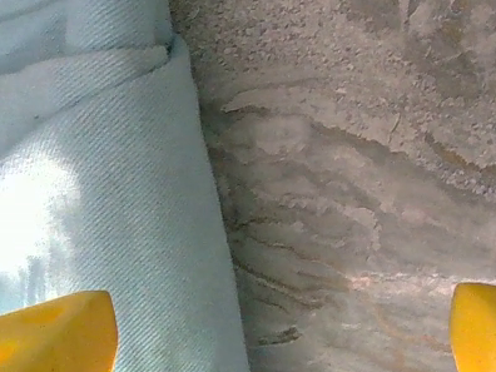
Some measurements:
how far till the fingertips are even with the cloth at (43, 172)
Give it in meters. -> 0.074 meters
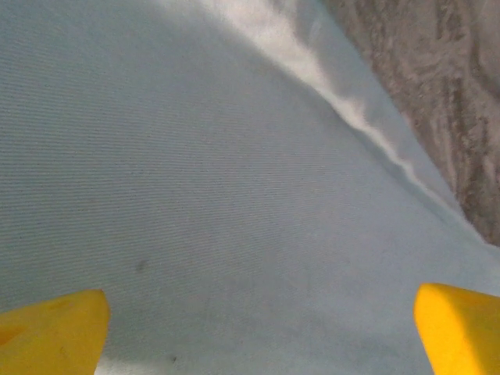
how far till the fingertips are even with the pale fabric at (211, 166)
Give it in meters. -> 0.084 meters
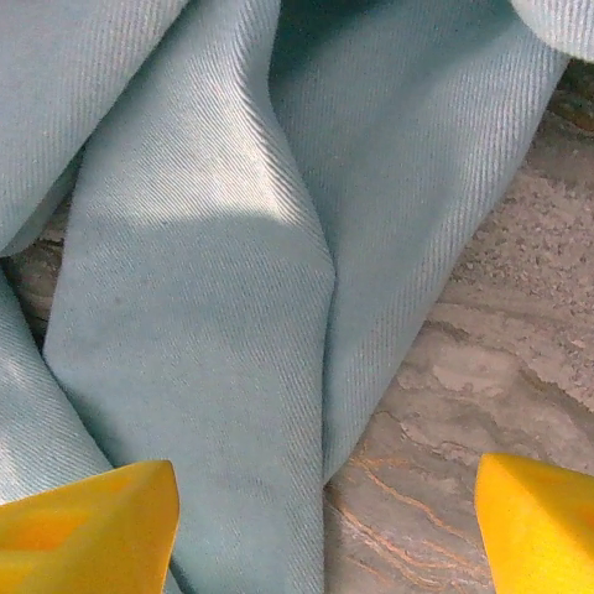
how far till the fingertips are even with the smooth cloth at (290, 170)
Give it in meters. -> 0.066 meters
